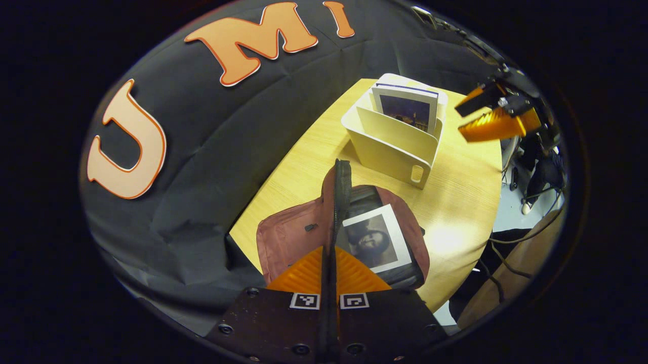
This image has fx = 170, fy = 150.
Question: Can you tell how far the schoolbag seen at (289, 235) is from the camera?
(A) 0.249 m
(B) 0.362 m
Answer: B

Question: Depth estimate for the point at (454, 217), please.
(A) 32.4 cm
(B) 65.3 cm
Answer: A

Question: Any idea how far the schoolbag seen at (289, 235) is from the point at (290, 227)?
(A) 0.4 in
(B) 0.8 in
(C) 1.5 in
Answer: B

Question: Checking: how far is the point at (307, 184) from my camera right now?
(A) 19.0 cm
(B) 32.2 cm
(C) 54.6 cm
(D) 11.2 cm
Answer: C

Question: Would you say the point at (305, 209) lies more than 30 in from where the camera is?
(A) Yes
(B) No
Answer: B

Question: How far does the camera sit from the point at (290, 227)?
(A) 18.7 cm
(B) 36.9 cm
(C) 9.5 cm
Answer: B

